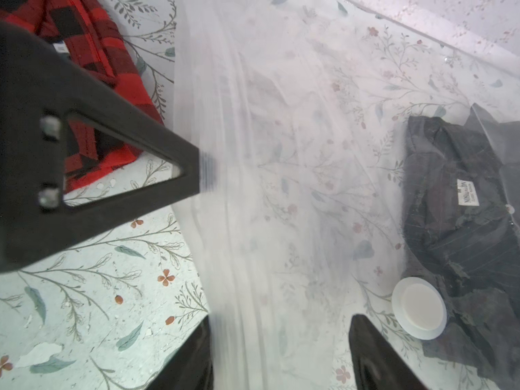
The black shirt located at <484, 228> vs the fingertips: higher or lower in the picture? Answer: The black shirt located at <484, 228> is higher in the picture.
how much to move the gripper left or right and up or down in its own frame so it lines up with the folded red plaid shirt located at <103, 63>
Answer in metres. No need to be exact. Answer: The gripper should go 0.20m left and 0.10m up.
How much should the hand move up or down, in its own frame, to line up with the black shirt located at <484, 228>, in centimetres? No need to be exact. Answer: The gripper should go 6cm down.
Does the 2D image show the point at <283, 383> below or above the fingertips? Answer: The point at <283, 383> appears below the fingertips in the 2D image.
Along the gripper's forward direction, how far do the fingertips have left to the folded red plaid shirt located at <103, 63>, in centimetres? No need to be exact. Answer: 21cm.
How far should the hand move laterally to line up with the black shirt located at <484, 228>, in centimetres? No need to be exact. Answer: Roughly 23cm right.
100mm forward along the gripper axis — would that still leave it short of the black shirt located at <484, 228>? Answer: Yep.
